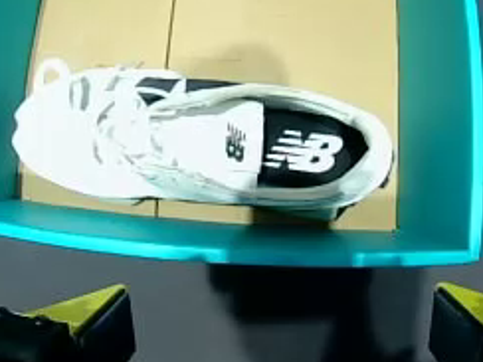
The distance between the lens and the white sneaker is 26.3 centimetres.
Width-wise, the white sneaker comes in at 7.9 centimetres.
